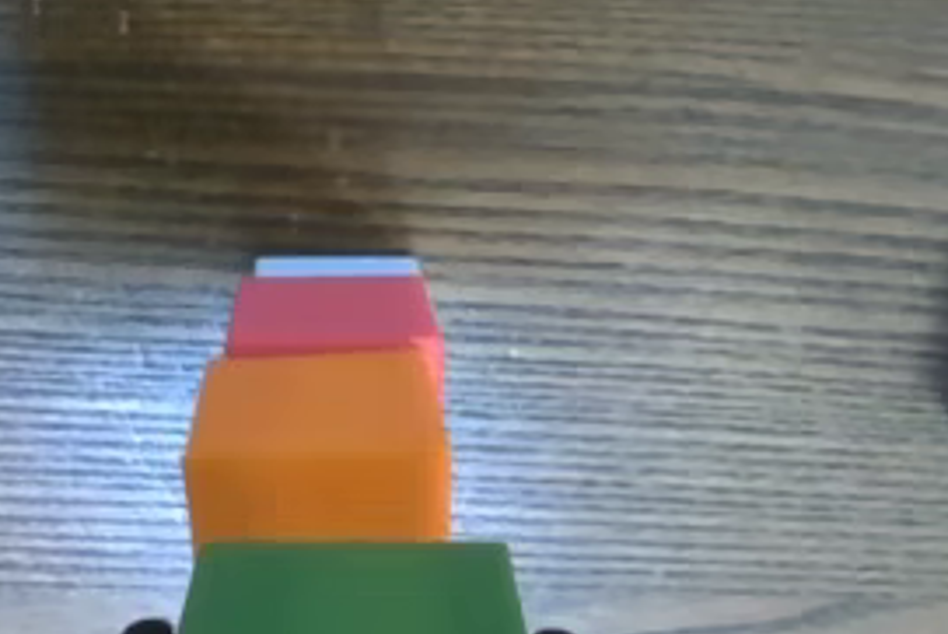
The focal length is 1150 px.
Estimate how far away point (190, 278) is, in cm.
18.4
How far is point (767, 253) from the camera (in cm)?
18.7
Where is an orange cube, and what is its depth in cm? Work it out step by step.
Pixel: (320, 460)
Opposite edges: (186, 448), (445, 444)
Span in pixels = √((445 - 186)² + (448 - 444)²) = 259 px
Actual span ≈ 2.6 cm
Depth = focal length × actual span / span in pixels = 1150 × 2.6 / 259 = 11.5 cm
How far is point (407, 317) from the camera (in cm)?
14.2
